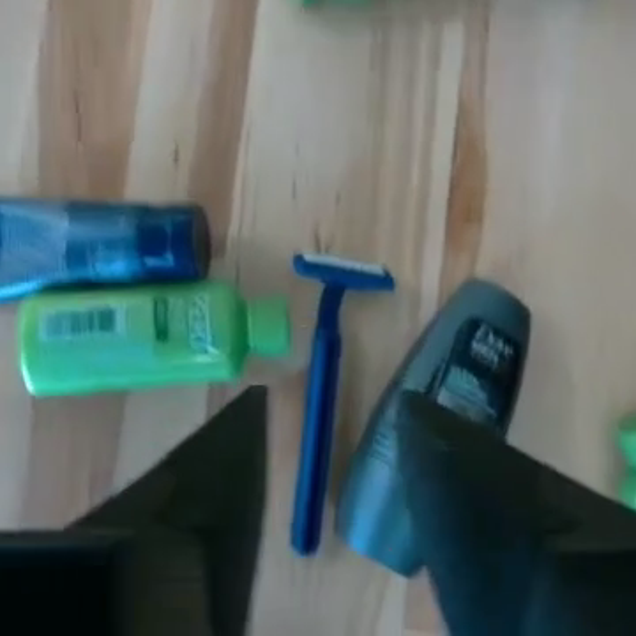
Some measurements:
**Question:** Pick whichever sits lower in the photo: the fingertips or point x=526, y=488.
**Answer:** point x=526, y=488

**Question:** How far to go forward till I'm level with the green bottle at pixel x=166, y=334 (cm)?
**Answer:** 10.1 cm

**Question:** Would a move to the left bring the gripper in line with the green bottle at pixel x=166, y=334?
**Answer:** yes

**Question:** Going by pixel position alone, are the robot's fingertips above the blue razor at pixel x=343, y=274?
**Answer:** no

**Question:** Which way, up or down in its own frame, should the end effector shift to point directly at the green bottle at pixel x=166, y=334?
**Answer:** down

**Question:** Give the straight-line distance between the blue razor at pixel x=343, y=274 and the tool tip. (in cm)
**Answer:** 12.5 cm

